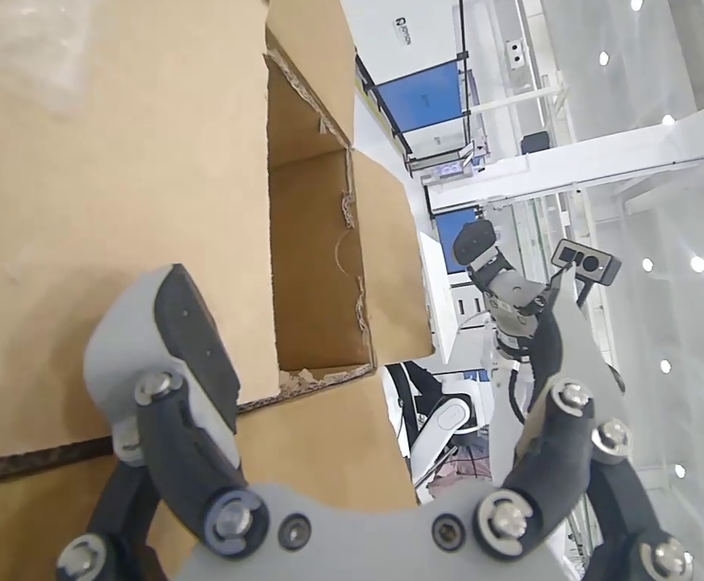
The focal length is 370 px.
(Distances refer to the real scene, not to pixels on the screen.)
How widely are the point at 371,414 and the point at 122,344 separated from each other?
24.7 cm

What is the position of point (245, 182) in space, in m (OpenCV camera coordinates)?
(-0.048, -0.049, 0.166)

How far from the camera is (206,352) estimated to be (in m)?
0.094

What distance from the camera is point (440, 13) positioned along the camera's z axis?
2.844 m

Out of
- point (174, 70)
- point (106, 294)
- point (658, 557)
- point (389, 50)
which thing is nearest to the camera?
point (658, 557)

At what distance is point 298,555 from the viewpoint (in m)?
0.059

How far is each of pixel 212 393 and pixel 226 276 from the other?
0.227 feet

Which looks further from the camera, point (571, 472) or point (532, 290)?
point (532, 290)

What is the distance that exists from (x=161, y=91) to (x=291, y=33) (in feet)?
0.567

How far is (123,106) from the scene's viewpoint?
0.125m

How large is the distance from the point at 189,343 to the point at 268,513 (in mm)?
44

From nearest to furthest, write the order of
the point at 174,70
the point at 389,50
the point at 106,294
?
1. the point at 106,294
2. the point at 174,70
3. the point at 389,50

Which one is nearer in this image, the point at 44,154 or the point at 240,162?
the point at 44,154

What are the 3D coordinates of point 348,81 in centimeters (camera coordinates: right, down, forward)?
(-0.4, -22.0, 37.5)

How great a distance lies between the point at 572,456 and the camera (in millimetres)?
65

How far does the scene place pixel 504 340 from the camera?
419 millimetres

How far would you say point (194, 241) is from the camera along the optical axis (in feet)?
0.455

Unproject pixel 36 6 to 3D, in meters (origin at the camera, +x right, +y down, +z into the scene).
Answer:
(-0.093, -0.083, 0.101)

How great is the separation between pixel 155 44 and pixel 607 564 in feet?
0.679

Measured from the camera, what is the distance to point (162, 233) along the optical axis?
0.432 feet

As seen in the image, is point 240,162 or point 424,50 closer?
point 240,162

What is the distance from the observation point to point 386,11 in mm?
2774

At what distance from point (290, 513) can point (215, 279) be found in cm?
10.0
